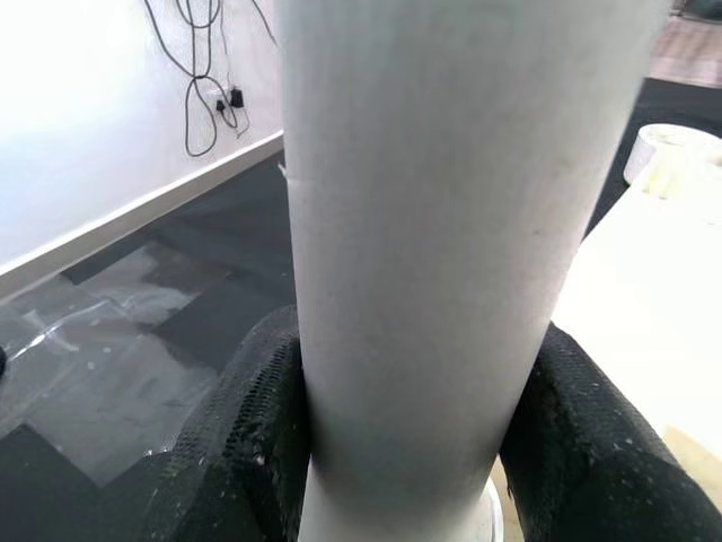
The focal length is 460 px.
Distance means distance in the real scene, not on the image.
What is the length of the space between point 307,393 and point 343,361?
16 mm

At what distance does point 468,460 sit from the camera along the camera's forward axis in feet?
0.23

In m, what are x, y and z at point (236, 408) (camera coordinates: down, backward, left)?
(0.020, -0.064, 0.017)

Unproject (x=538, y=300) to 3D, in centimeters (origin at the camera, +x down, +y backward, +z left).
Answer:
(0.4, -5.6, -2.2)

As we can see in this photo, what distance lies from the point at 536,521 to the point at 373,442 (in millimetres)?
27

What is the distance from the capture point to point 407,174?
0.155 ft

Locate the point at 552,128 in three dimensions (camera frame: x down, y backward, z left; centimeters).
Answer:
(-1.4, -4.6, -1.9)

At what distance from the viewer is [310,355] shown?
6.6cm

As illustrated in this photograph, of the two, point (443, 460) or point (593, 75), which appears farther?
point (443, 460)

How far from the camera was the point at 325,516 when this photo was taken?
0.278 feet

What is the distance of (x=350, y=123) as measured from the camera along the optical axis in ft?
0.16

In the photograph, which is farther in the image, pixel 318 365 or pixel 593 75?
pixel 318 365

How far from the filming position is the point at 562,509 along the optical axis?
61 millimetres

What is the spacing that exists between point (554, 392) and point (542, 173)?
0.03 m

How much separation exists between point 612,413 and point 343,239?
42mm

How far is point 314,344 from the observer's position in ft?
0.21

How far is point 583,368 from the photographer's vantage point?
0.07 metres

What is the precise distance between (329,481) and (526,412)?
3.5 cm

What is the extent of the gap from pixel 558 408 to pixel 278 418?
0.128ft

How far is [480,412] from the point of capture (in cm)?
6.2
